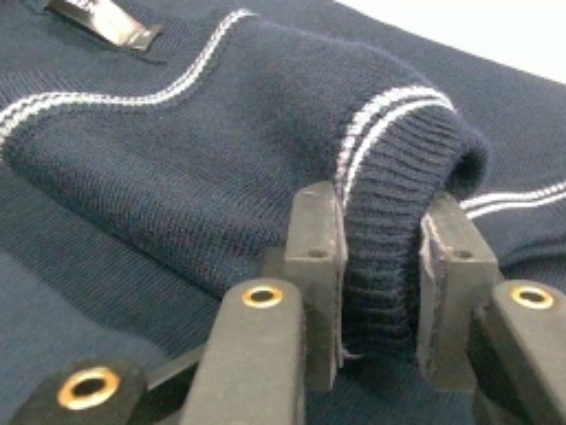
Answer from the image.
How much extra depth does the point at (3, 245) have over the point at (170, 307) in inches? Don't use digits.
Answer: One inch
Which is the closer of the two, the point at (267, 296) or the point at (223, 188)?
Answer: The point at (267, 296)
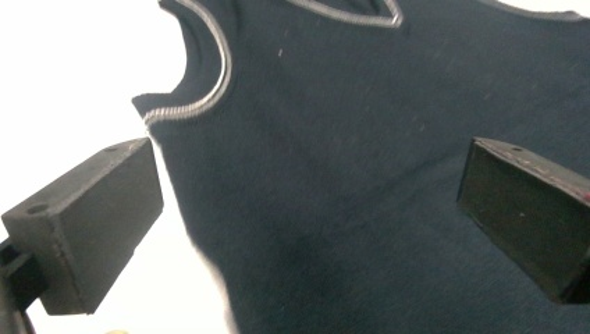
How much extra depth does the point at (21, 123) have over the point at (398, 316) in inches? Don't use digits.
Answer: Two inches
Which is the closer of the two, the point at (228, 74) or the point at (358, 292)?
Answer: The point at (358, 292)
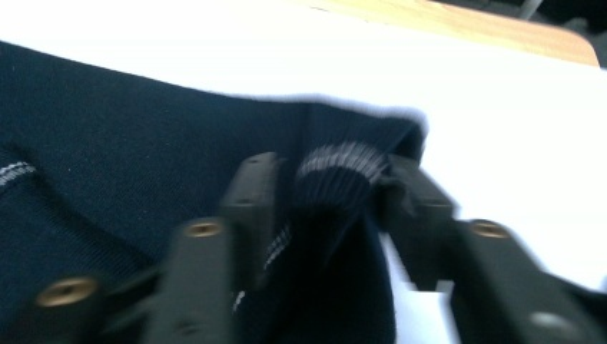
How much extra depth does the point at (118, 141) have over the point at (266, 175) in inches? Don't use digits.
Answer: Three inches
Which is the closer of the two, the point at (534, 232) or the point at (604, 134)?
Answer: The point at (534, 232)
